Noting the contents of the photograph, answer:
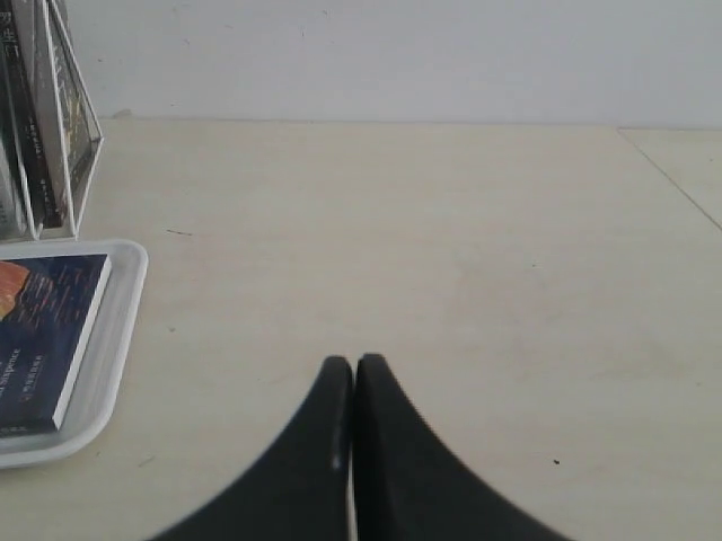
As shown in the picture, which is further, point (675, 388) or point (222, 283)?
point (222, 283)

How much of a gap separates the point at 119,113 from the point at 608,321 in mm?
557

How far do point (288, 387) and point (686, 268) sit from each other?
1.095ft

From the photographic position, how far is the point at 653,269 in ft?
1.470

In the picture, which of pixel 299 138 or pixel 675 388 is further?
pixel 299 138

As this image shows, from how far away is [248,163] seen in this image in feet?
1.872

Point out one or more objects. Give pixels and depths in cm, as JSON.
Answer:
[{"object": "book", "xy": [45, 339], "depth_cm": 34.6}]

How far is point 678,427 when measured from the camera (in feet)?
1.059

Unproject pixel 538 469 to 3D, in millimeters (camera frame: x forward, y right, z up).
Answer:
(296, 95, -117)

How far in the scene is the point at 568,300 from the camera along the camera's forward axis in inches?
16.22

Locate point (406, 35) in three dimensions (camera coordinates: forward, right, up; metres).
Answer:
(0.611, 0.052, 0.233)

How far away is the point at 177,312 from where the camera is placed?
38.4 cm

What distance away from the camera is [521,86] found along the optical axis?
65.2 cm

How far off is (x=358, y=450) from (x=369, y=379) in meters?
0.013

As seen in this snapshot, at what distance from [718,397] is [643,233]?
184 mm

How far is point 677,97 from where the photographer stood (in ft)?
2.200

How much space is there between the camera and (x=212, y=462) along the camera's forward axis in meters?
0.292
